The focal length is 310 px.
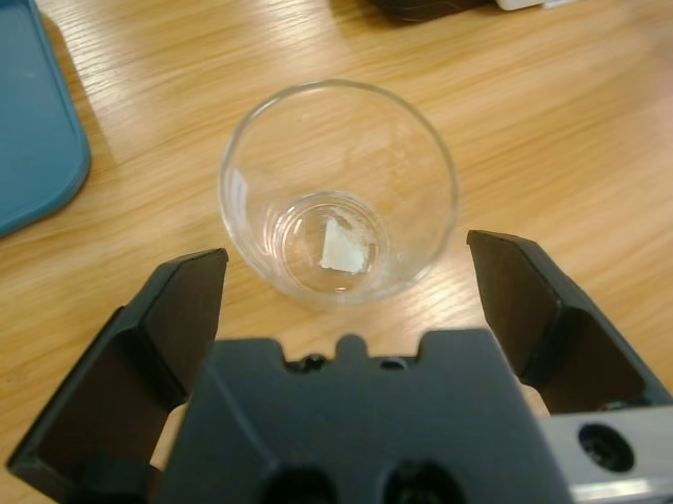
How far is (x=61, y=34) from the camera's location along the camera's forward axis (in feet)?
0.585

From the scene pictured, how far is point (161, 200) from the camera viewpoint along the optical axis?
168 millimetres

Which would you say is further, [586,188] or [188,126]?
[586,188]

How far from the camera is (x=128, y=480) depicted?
56 millimetres

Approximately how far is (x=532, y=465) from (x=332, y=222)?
149 millimetres

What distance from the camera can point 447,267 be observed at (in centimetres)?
17.9

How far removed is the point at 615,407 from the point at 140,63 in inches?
10.10

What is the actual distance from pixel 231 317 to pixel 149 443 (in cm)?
9.0

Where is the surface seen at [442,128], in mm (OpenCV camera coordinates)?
(62, -90, 194)

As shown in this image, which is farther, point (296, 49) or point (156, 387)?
point (296, 49)

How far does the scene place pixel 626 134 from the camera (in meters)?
0.209

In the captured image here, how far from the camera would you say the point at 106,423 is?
0.211 ft

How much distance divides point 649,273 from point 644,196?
5.2 cm

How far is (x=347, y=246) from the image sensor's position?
174 millimetres

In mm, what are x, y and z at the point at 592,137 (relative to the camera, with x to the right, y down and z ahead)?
(166, -90, 205)

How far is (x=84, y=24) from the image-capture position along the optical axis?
0.181 m

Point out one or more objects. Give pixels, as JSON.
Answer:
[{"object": "glass", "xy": [338, 189]}]
